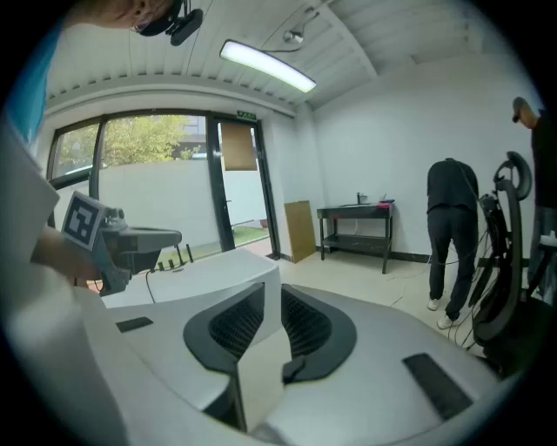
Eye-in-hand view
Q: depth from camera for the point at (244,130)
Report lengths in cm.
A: 194 cm
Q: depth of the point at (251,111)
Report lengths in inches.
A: 71 in
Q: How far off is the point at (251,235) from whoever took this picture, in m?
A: 2.11 m
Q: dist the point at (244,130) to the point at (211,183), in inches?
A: 43 in
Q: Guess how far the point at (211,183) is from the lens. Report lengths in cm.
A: 171 cm
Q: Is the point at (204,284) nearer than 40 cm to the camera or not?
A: no
